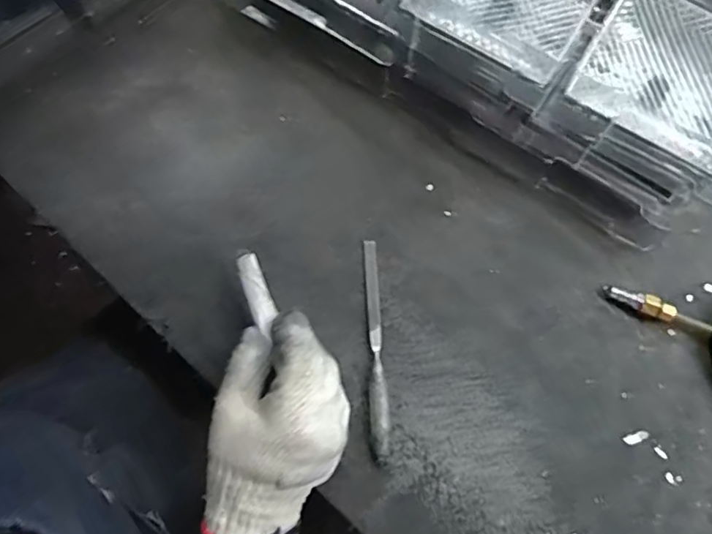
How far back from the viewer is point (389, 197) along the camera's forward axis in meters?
0.502

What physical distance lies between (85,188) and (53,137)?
0.061 m

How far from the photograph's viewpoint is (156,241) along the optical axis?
48.5 cm

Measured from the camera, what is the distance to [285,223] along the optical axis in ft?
1.615

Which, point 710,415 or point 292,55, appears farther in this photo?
point 292,55

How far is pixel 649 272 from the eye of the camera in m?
0.493

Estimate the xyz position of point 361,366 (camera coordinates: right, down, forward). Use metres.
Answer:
(0.004, 0.081, 0.462)

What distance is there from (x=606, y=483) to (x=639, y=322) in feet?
0.451

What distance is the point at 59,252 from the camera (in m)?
1.299

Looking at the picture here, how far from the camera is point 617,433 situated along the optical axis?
0.459 m

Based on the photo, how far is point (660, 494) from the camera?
0.453 m

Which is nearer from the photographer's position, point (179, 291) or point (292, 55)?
point (179, 291)

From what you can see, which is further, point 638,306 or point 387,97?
point 387,97

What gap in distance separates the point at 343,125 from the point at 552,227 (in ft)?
0.686

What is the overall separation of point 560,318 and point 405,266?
0.139 metres

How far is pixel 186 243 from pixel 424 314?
213 mm

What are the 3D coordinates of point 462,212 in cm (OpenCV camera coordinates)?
(9.4, -4.8, 49.9)

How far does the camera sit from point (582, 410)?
46.2cm

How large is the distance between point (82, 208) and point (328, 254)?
0.217 meters

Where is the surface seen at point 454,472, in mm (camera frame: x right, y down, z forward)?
(78, 164, 447)

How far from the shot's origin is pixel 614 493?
450mm
